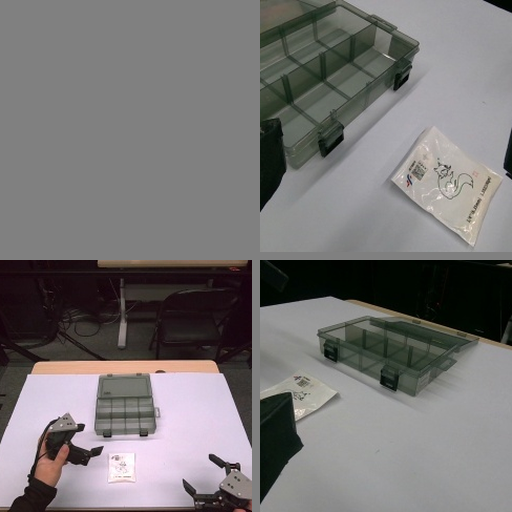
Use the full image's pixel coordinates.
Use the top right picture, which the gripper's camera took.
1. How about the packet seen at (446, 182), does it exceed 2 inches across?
Yes
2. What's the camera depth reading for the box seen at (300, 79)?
About 9.1 inches
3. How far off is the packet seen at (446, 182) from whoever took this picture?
About 8.4 inches
